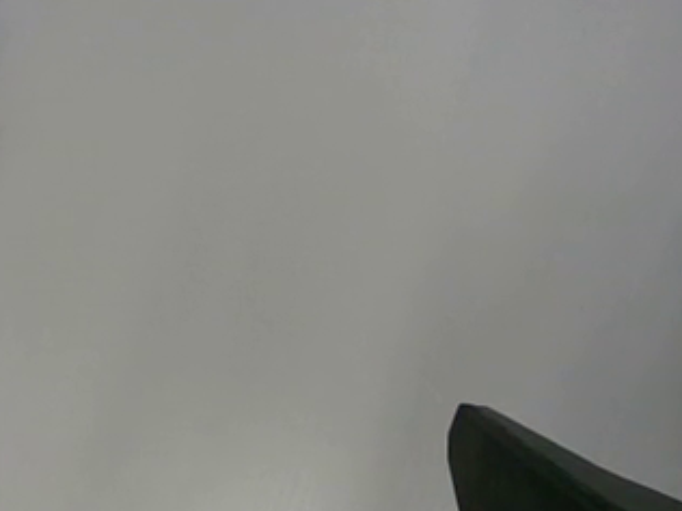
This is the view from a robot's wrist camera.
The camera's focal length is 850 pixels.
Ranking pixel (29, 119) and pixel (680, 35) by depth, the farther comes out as pixel (29, 119).
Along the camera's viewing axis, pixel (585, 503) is 9.8 cm out.
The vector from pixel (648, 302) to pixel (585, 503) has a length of 29.2 cm.
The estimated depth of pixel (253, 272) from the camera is 43.4 cm.
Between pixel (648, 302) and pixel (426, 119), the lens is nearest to pixel (648, 302).
